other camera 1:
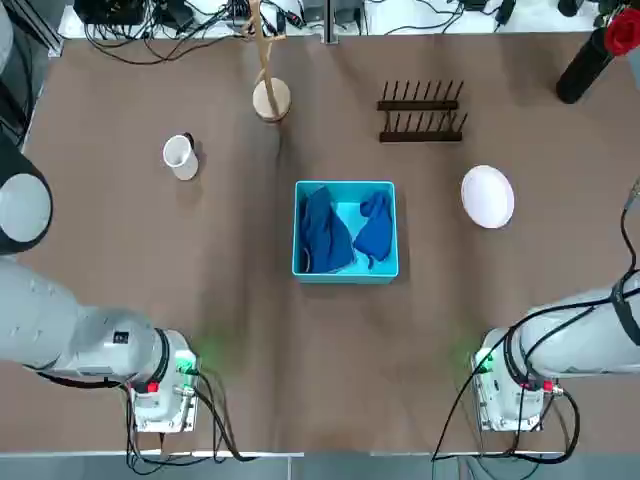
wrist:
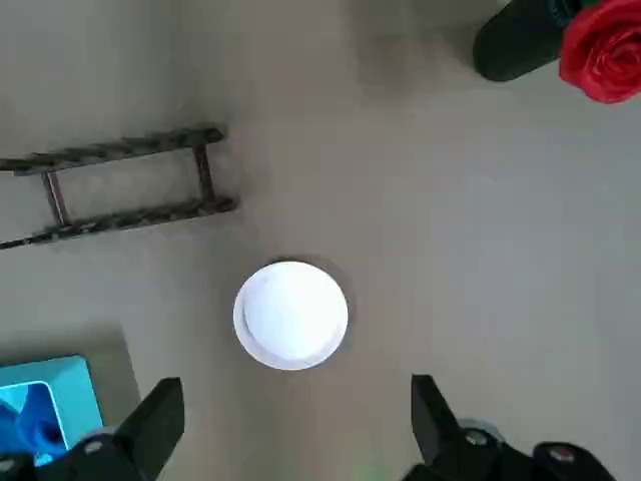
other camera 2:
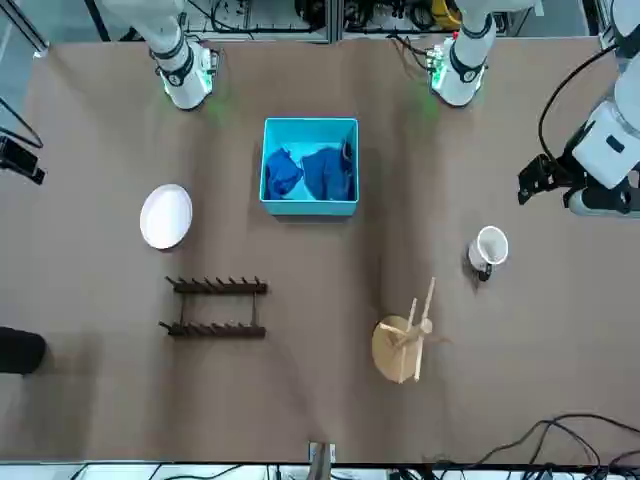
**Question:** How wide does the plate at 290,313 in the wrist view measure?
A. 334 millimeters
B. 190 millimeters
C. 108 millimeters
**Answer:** B.

